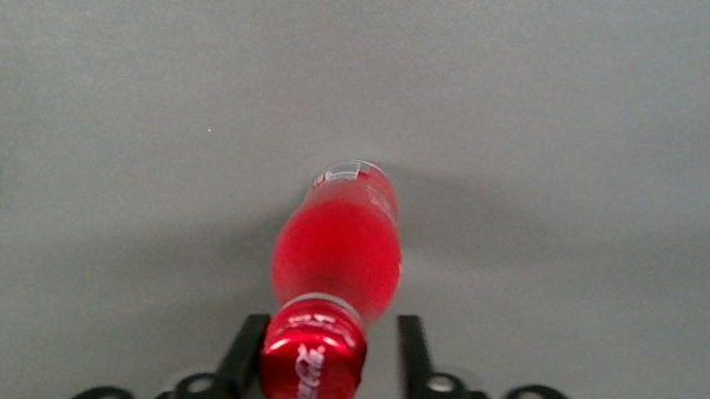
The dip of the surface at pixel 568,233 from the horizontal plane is 0°.
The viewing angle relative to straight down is 13°.
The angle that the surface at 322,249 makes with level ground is 72°.
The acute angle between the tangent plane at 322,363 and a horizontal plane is 2°.
